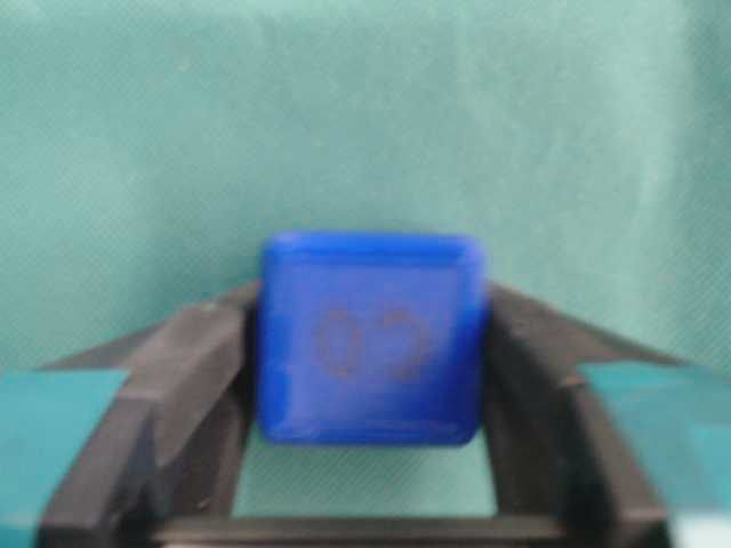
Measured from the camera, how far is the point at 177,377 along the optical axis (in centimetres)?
10.5

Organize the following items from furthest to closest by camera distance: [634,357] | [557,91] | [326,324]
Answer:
[557,91]
[326,324]
[634,357]

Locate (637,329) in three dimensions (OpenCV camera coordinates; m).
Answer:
(0.062, 0.013, 0.158)

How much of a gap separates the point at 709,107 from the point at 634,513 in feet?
0.35

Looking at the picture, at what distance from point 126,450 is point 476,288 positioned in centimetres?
7.1

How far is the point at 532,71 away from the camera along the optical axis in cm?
15.6

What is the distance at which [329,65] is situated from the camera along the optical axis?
0.512 feet

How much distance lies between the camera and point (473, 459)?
16.1cm

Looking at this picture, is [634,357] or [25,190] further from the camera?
[25,190]

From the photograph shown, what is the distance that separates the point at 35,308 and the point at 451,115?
99 mm

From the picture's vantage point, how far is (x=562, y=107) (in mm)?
156

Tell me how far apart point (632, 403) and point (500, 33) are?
92 millimetres

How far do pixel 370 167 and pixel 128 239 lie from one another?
0.179 feet

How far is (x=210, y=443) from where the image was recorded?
126 mm

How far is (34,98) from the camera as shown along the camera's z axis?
156 millimetres

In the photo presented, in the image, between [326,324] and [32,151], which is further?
[32,151]

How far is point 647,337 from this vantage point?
159 mm

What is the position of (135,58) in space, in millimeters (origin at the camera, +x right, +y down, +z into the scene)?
(-47, -45, 156)

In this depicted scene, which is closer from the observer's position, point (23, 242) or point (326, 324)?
point (326, 324)

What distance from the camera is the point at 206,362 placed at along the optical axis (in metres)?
0.11

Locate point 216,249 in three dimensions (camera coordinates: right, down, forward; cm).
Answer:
(-3.0, -0.4, 15.8)

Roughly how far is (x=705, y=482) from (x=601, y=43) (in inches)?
3.97

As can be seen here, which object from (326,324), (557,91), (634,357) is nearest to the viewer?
(634,357)
